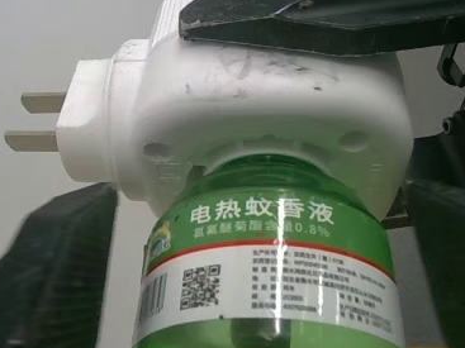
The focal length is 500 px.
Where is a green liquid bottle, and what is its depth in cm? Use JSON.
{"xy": [269, 308], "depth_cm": 7.0}
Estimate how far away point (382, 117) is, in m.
0.087
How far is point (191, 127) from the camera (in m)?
0.087
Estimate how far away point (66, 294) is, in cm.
6.9
